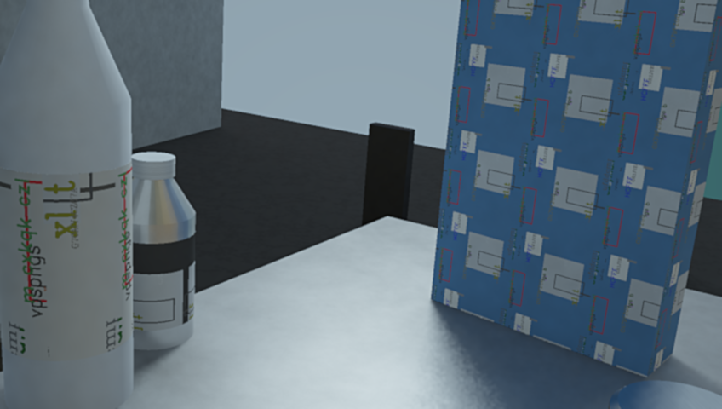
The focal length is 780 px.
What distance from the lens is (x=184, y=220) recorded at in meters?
0.543

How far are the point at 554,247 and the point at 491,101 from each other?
0.403 ft

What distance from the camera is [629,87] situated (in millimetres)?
539

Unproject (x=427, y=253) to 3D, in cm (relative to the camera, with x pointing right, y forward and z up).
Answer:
(6.9, 80.1, -5.0)

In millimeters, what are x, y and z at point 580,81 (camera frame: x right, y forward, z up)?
(158, 561, 89)

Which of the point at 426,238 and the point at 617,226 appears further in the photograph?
the point at 426,238

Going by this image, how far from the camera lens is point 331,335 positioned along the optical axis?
59.7 centimetres

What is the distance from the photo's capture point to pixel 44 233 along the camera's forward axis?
42.5 centimetres

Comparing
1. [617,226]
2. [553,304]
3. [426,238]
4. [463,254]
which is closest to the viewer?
[617,226]

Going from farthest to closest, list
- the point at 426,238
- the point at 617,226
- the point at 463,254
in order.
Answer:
1. the point at 426,238
2. the point at 463,254
3. the point at 617,226

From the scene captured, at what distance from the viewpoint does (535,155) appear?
593mm

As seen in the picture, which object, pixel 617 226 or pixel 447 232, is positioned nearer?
pixel 617 226

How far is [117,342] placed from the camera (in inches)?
18.36

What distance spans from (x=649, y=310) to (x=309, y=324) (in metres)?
0.254

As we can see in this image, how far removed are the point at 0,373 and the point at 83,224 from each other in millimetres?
149

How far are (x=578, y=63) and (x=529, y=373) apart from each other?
0.225 meters

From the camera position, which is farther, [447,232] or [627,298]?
[447,232]

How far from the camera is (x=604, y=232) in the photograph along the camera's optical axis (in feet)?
1.863

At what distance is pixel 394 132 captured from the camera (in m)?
2.539

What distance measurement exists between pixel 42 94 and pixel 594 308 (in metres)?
0.406

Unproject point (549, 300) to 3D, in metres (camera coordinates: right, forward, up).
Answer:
(0.147, 0.606, -0.074)

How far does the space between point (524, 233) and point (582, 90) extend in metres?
0.119

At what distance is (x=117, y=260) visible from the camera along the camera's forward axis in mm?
453
